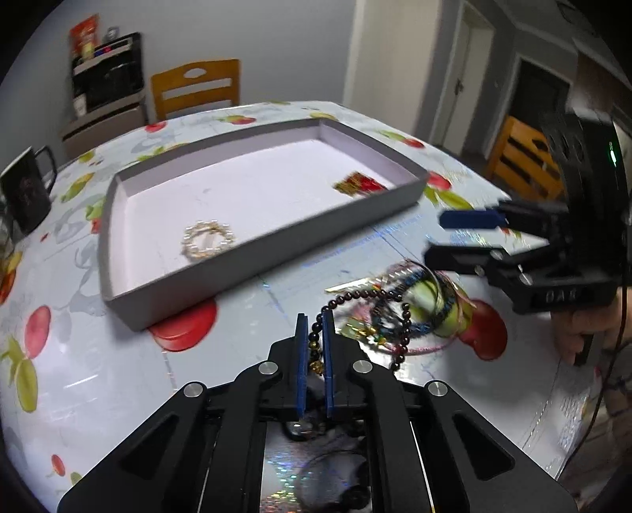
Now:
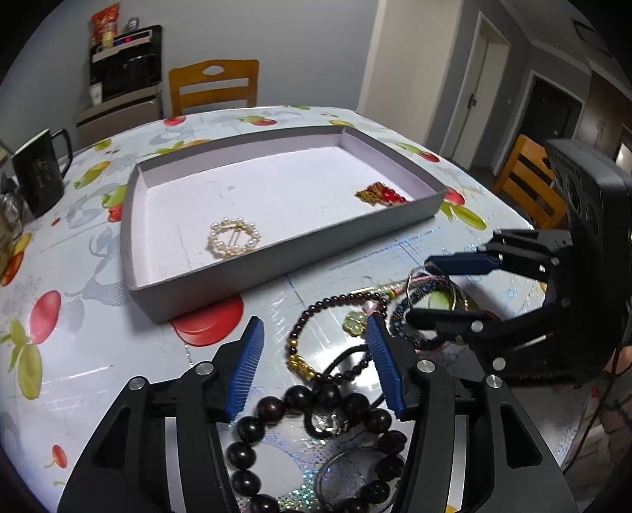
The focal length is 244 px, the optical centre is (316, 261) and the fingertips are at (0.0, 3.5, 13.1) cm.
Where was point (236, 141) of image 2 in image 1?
[212, 142]
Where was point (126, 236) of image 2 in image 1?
[103, 248]
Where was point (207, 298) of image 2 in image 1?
[182, 303]
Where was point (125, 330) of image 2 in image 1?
[108, 340]
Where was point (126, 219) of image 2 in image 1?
[104, 231]
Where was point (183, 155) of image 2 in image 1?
[159, 161]
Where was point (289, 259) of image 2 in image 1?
[262, 257]
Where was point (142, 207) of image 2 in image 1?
[121, 217]
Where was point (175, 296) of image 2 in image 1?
[150, 303]
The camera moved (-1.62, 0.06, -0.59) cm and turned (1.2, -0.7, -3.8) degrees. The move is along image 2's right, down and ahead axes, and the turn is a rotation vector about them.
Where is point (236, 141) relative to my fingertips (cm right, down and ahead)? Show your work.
Match in image 1: (212, 142)
Lens distortion: too large to triangulate
Estimated depth ≈ 25.7 cm
Right of the camera ≈ -9.7 cm
Down from the camera ≈ -14.5 cm
From the fingertips = (right, down, depth) - fingertips = (-9.7, -14.5, 25.7) - (0.0, 3.5, 13.1) = (-9.7, -18.0, 12.6) cm
Between the fingers? no
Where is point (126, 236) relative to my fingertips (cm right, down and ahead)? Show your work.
Match in image 1: (103, 248)
Lens distortion: too large to triangulate
Estimated depth ≈ 13.6 cm
Right of the camera ≈ -13.8 cm
Down from the camera ≈ -1.8 cm
From the fingertips = (right, down, depth) - fingertips = (-13.8, -1.8, 13.6) - (0.0, 3.5, 13.1) = (-13.8, -5.3, 0.5) cm
Between the fingers? no
